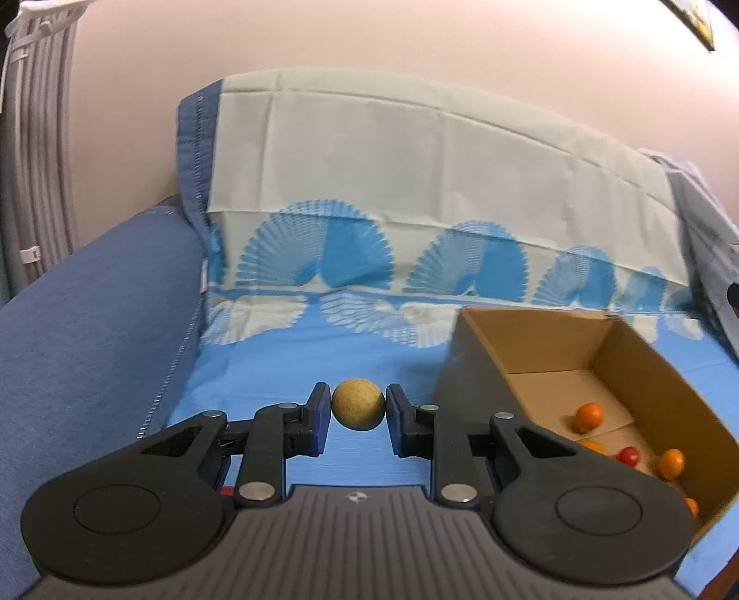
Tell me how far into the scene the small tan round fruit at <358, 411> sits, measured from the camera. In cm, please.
13.5 cm
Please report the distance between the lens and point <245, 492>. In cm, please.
6.0 cm
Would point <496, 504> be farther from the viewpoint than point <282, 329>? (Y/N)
N
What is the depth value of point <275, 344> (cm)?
49.3 cm
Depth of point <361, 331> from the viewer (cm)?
54.6 cm
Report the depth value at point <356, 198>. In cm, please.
56.7 cm
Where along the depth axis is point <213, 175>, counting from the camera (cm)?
52.2 cm
